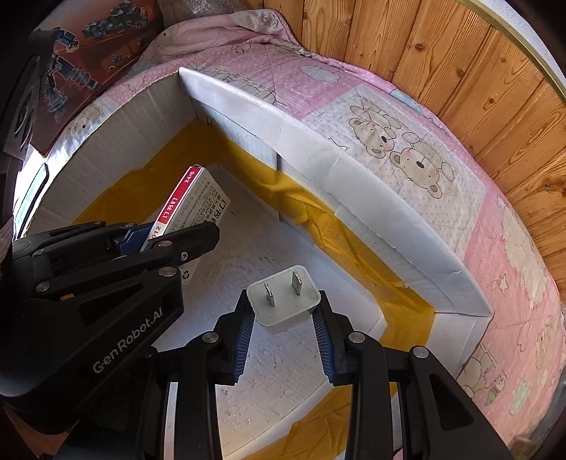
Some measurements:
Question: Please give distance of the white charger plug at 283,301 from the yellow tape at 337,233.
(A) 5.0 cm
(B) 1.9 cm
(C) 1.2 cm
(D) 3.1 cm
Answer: A

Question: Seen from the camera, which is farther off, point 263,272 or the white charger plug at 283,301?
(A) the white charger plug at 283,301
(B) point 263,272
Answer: B

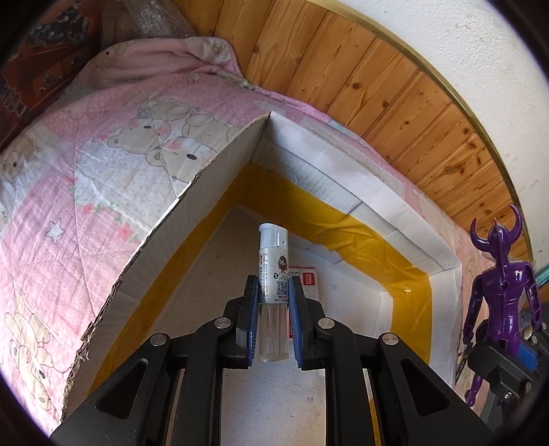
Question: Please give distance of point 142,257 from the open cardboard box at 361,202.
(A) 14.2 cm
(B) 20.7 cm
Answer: A

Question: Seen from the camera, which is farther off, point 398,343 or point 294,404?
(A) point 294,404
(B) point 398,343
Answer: A

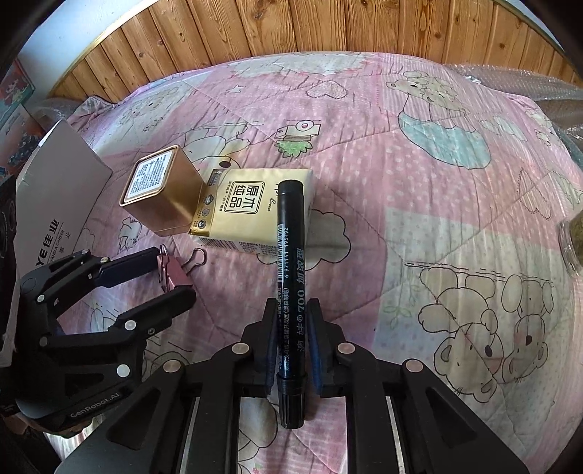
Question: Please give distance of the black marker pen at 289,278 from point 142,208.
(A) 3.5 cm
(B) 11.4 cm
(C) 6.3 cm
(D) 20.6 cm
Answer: B

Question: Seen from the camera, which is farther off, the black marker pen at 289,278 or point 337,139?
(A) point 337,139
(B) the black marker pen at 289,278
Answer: A

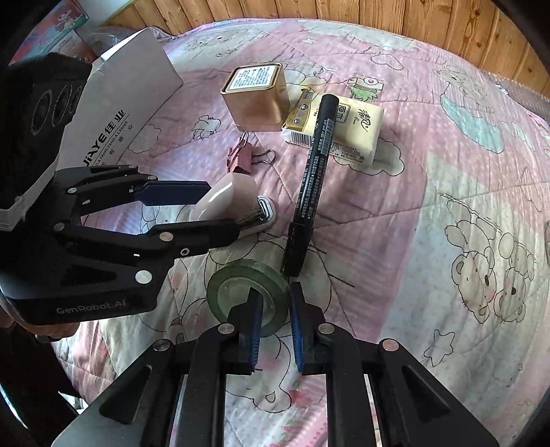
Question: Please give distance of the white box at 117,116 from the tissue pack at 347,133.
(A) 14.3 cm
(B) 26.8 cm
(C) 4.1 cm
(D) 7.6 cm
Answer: B

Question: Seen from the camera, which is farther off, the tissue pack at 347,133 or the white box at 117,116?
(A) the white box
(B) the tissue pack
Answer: A

